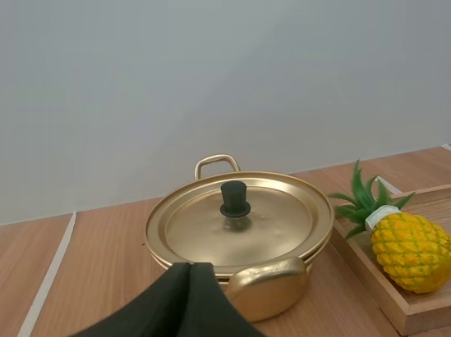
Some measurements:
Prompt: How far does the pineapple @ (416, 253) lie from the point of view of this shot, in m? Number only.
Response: 0.244

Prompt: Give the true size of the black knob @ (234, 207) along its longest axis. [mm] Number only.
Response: 33

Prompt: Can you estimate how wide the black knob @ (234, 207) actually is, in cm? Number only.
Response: 2.0

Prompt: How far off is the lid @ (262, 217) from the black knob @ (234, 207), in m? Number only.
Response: 0.026

